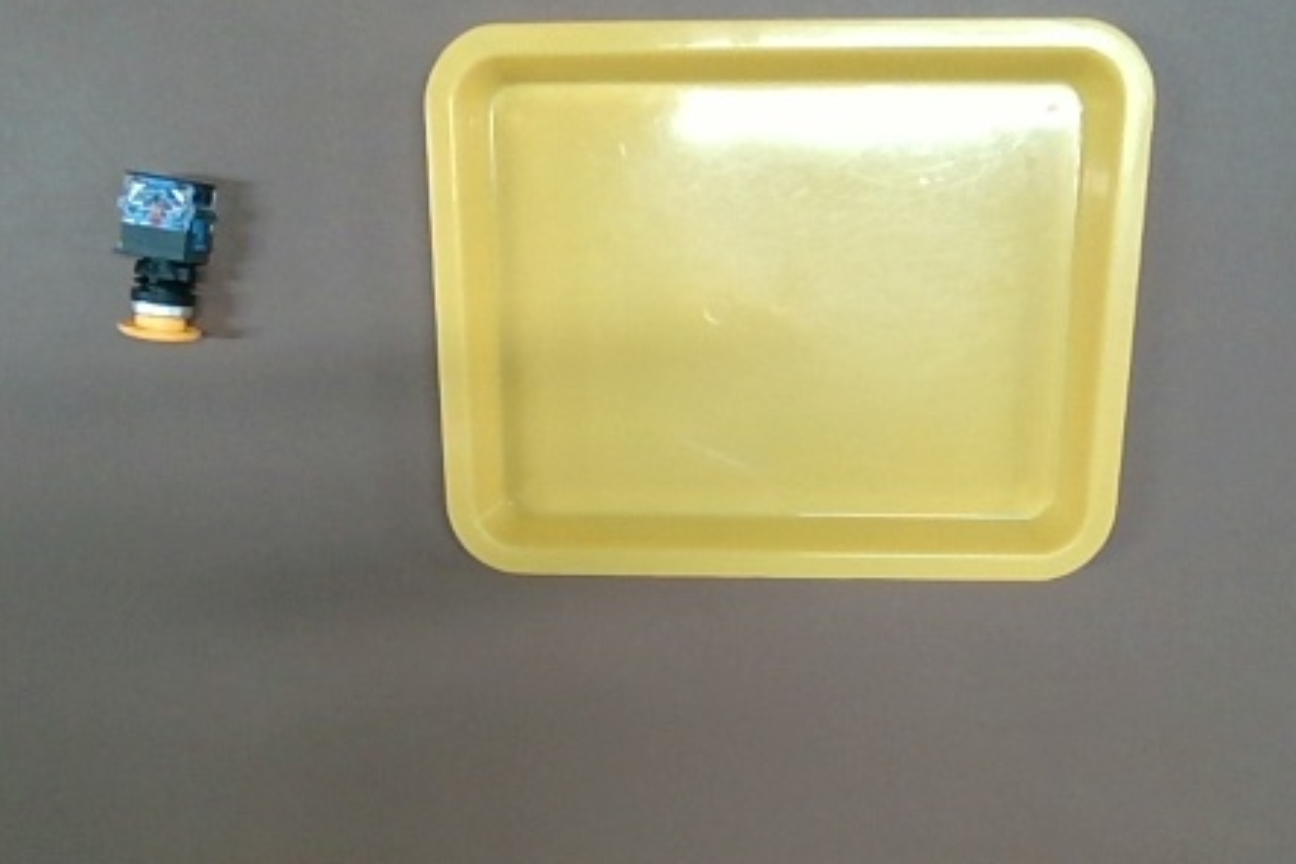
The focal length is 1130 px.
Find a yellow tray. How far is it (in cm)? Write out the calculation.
Pixel: (777, 558)
Opposite edges: (436, 299), (1136, 299)
Size in the image = 1136 - 436 = 700 px
Actual size ≈ 33.3 cm
Depth = focal length * actual size / size in the image = 1130 * 33.3 / 700 = 53.8 cm
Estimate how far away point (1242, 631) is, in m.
0.587
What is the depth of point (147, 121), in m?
0.560
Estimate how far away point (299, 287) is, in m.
0.575
